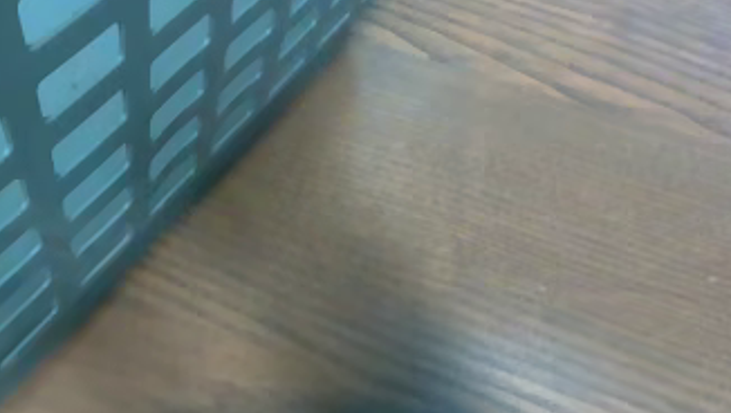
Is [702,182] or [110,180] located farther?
[702,182]

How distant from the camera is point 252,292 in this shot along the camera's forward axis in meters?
0.285

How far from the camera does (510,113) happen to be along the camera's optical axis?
1.200 feet

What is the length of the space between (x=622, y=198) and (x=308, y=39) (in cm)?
16.2

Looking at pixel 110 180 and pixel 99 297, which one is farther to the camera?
pixel 99 297

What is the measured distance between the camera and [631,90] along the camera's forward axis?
0.389 metres

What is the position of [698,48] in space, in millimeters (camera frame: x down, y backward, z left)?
(-83, -416, -174)

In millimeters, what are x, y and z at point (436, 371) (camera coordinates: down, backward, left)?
(64, -281, -26)

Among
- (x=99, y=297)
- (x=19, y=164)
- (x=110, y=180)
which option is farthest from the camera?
(x=99, y=297)

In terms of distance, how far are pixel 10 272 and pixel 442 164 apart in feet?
0.678

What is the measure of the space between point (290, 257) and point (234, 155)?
5.0cm

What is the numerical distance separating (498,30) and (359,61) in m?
0.081

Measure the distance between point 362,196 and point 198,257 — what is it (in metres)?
0.077

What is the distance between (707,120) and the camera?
38.6cm

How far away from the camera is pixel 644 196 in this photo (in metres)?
0.351

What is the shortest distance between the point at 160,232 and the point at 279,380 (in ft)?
0.245

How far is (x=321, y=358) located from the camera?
27.5 cm

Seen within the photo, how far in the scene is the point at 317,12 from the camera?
11.08 inches

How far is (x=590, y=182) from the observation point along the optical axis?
1.147 feet

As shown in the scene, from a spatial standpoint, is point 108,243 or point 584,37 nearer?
point 108,243

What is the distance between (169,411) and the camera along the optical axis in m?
0.252

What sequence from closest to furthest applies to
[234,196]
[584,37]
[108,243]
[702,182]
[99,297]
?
[108,243]
[99,297]
[234,196]
[702,182]
[584,37]

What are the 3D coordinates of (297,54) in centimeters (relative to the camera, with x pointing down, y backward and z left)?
(-5.9, -29.1, 2.8)
